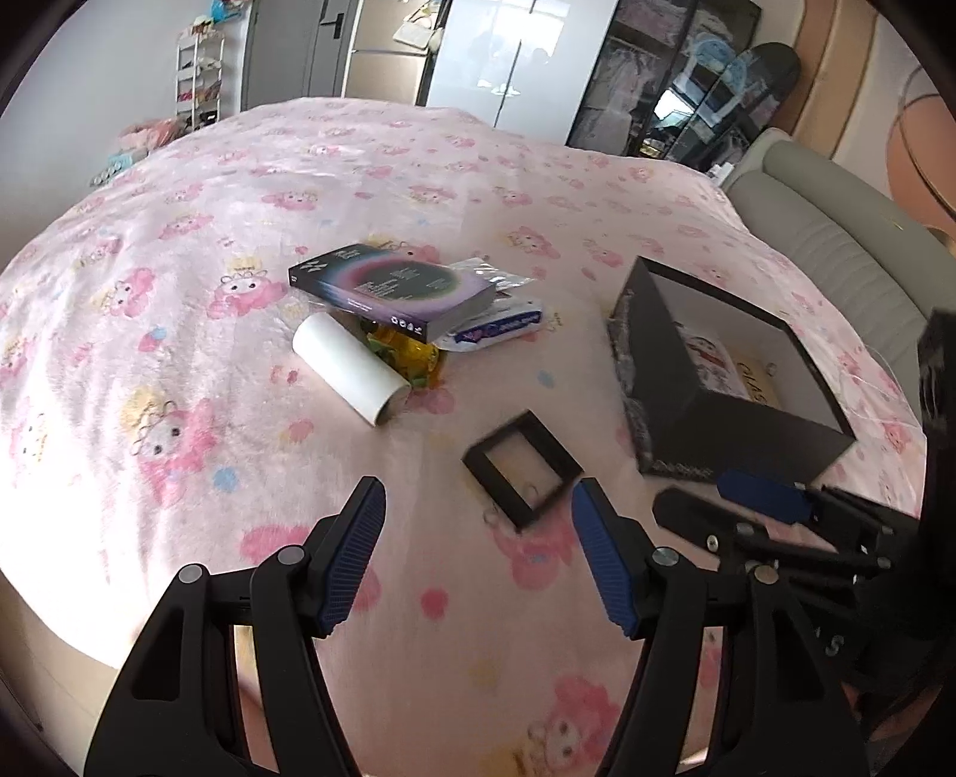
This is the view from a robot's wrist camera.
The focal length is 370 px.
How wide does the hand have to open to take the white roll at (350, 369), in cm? about 4.2 cm
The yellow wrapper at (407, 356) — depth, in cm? about 29.6 cm
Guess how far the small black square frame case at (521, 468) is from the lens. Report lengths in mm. about 273 mm
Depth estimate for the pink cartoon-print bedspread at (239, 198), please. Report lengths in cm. about 41.6 cm
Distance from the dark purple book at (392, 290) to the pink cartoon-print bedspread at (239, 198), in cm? about 37.5 cm
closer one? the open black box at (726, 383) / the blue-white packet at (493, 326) the blue-white packet
